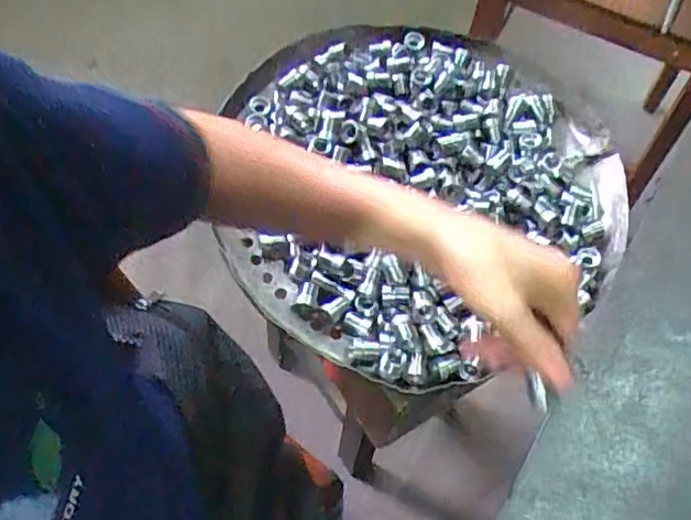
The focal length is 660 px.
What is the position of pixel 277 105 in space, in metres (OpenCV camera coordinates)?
(-0.064, -0.147, 0.626)

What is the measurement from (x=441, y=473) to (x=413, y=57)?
0.63 metres

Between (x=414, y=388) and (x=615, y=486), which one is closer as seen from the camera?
(x=615, y=486)

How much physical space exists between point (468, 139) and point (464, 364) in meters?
0.21

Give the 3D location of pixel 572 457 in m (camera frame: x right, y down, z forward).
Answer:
(0.162, 0.140, 0.467)

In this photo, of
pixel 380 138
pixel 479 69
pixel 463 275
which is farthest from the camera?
pixel 479 69

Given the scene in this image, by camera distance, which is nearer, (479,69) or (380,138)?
(380,138)

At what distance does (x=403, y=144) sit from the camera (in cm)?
60.0

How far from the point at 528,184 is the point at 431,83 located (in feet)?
0.44

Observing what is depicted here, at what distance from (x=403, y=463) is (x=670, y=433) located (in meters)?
0.59

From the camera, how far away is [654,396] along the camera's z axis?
0.49 m

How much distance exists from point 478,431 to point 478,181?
1.723 feet

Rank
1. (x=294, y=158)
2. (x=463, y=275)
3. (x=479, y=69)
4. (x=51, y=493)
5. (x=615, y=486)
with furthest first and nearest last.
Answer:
1. (x=479, y=69)
2. (x=615, y=486)
3. (x=294, y=158)
4. (x=463, y=275)
5. (x=51, y=493)

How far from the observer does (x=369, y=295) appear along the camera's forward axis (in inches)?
21.78

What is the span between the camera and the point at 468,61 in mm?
668

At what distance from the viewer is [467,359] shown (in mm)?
525

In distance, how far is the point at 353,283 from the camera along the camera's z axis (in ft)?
1.82

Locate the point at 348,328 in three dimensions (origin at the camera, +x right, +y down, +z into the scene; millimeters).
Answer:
(2, 58, 556)

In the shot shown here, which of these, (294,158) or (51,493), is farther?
(294,158)

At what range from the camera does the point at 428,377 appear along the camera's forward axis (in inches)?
21.24

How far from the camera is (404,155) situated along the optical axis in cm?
59.3

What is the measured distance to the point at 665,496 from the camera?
0.45 meters
